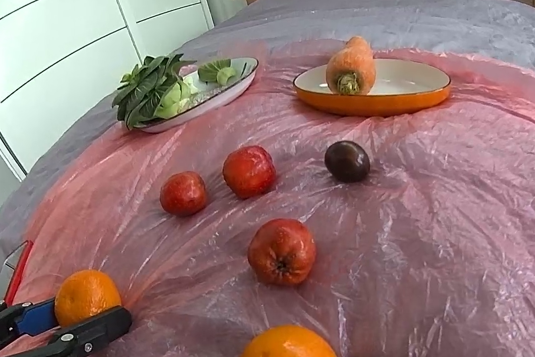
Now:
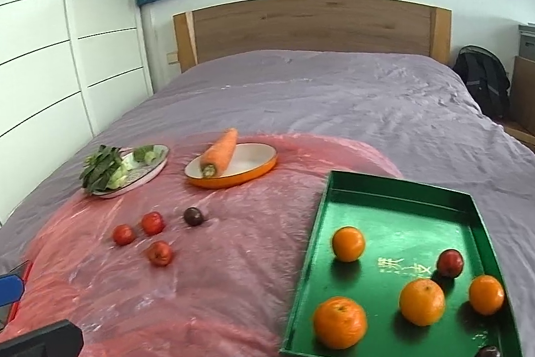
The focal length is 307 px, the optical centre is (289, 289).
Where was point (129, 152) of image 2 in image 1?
[192, 70]
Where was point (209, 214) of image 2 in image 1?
[381, 161]
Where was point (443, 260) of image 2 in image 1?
out of view
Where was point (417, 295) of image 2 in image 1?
out of view
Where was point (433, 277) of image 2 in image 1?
out of view
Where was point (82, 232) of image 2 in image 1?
[108, 190]
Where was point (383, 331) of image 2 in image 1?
out of view
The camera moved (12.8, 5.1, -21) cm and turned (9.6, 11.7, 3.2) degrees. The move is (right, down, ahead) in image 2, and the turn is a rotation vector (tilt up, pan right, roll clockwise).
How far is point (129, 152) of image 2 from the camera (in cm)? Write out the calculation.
Match in image 1: (192, 70)
Lens distortion: too large to triangulate
Depth by eye ≈ 61.0 cm
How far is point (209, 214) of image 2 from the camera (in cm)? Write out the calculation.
Match in image 1: (381, 161)
Lens distortion: too large to triangulate
Depth by eye ≈ 40.8 cm
